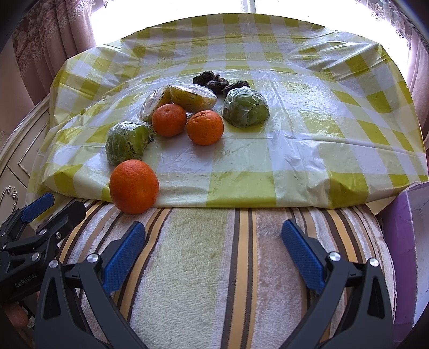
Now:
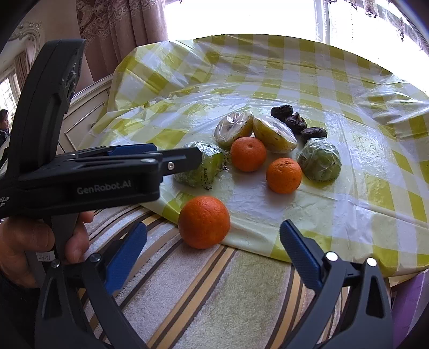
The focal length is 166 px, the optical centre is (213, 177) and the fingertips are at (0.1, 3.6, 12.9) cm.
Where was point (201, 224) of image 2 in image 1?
[125, 180]
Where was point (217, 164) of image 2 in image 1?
[142, 137]
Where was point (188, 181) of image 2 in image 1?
[119, 160]
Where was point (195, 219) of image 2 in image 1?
[119, 177]
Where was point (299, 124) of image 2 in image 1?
[219, 84]
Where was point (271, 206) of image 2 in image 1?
[199, 159]
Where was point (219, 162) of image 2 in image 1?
[144, 135]
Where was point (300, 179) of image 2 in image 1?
[222, 125]
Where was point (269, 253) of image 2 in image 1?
[204, 202]
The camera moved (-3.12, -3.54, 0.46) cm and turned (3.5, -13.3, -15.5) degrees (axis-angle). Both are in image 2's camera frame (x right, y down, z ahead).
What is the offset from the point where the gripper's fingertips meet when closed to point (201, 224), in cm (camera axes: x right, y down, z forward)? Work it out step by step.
In image 1: (125, 180)
Lens distortion: large, but it has little effect on this depth
Without the rotation = (125, 180) rotated by (-3.5, 13.3, 15.5) degrees = (170, 173)
Disparity in y = 173 - 224 = -51 px
Pixels from centre = 173 - 177 = -4 px
Depth = (focal length * move down - pixels from centre * move ahead) / disparity = (166 * (-3.54) - (-4) * 0.46) / (-51) = (-587.64 - (-1.84)) / (-51) = -585.8 / (-51) = 11.5 cm
Right of the camera: about -0.9 cm
Down from the camera: about 3.4 cm
Offset = (right, down, depth) - fingertips = (-0.9, 3.4, 11.5) - (0.1, 3.6, 12.9) = (-1.0, -0.2, -1.4) cm
Would closing now pinch that exact spot? yes
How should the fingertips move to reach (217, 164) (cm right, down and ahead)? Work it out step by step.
In image 1: (142, 137)
Lens distortion: too large to triangulate
Depth: about 18.5 cm
Right of the camera = (x - centre x) * depth / focal length = (217 - 213) * 18.5 / 166 = 0.4 cm
Down from the camera = (y - centre y) * depth / focal length = (164 - 177) * 18.5 / 166 = -1.4 cm
Offset = (right, down, depth) - fingertips = (0.4, -1.4, 18.5) - (0.1, 3.6, 12.9) = (0.3, -5.0, 5.6) cm
Would closing now pinch that exact spot? no
